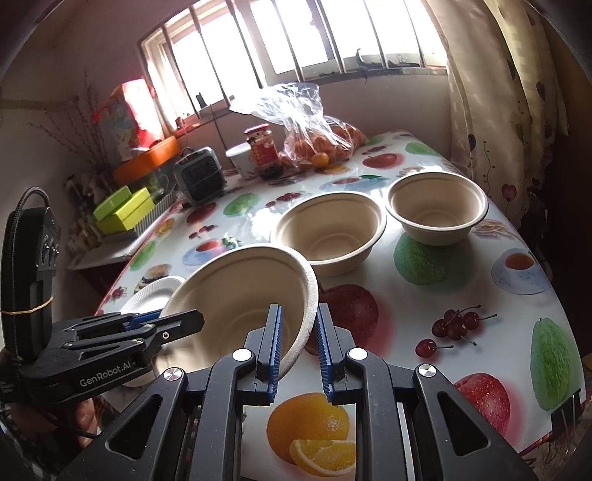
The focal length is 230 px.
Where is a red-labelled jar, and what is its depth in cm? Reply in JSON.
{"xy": [259, 137], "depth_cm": 48.2}
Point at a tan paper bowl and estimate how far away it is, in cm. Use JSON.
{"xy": [233, 289], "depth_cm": 18.6}
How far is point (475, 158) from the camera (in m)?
0.380
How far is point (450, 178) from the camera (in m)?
0.243
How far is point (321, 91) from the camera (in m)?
0.592
